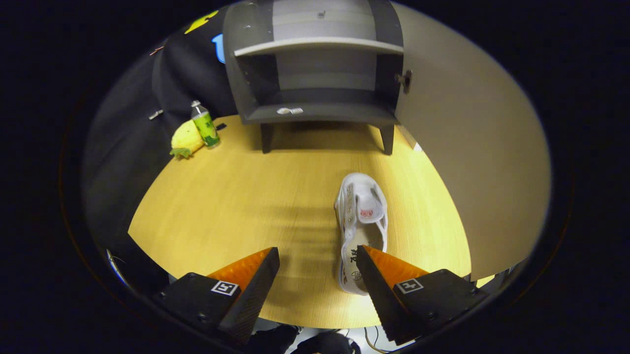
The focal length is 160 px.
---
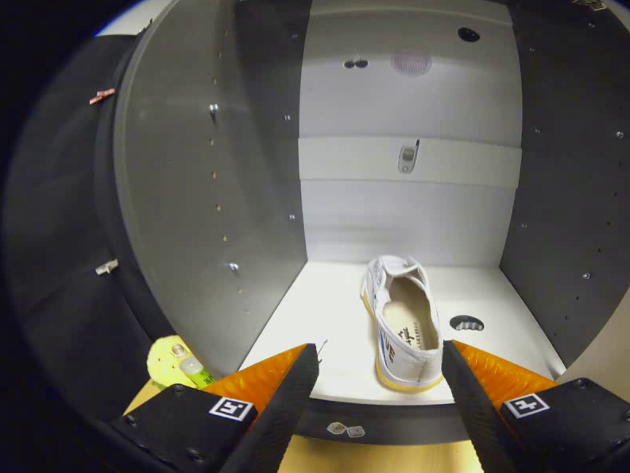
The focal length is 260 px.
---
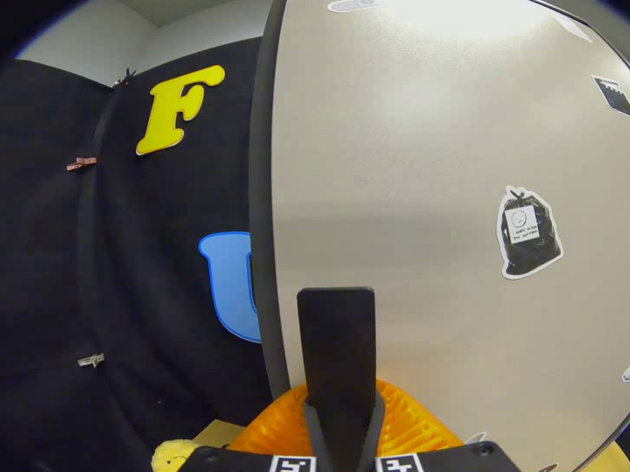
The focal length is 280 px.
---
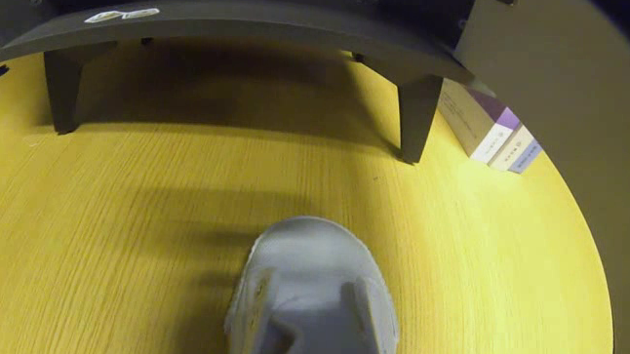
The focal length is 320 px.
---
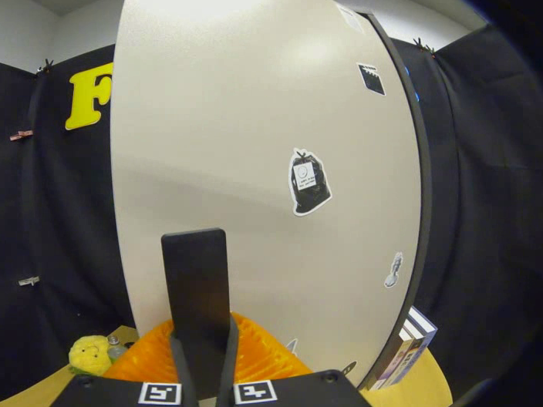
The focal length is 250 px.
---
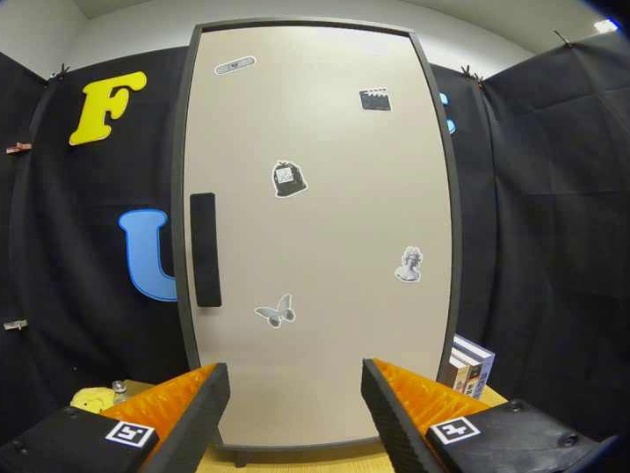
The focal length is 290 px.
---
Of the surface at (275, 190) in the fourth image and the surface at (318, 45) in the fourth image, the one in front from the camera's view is the surface at (318, 45) in the fourth image.
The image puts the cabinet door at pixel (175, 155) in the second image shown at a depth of 15.7 centimetres.
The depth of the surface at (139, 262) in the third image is 68.6 centimetres.
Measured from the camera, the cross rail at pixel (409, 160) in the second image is 34.6 centimetres away.
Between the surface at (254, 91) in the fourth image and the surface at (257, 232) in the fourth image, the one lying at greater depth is the surface at (254, 91) in the fourth image.
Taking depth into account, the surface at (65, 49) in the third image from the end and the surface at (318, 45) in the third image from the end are 19.8 centimetres apart.
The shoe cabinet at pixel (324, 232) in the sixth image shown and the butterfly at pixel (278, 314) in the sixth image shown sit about 12.4 centimetres from each other.
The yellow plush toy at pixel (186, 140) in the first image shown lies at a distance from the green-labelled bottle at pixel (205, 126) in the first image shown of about 10.1 centimetres.
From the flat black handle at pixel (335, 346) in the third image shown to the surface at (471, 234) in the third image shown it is 8.7 centimetres.
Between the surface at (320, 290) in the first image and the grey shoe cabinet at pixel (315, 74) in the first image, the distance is 67.6 centimetres.
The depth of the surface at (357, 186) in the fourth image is 25.0 centimetres.
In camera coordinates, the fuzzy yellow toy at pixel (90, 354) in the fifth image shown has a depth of 42.0 centimetres.
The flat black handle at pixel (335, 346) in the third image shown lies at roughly 10.2 centimetres from the camera.
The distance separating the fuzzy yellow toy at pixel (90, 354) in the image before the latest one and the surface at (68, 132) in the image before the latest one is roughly 88.5 centimetres.
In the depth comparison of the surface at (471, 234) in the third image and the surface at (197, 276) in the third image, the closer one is the surface at (471, 234) in the third image.
